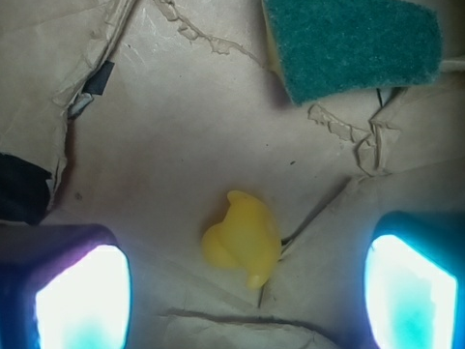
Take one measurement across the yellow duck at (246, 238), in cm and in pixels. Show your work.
Actual span ≈ 2.8 cm
Edges: (228, 269), (266, 206)
Span in pixels = √((266 - 228)² + (269 - 206)²) = 74 px
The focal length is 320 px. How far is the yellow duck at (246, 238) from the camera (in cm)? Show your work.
Distance = focal length · actual span / span in pixels = 320 · 2.8 / 74 = 12.1 cm
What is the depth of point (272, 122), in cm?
12.8
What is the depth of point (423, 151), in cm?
12.8
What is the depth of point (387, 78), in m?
0.097
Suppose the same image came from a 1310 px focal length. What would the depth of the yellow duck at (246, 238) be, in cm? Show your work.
Distance = focal length · actual span / span in pixels = 1310 · 2.8 / 74 = 49.6 cm
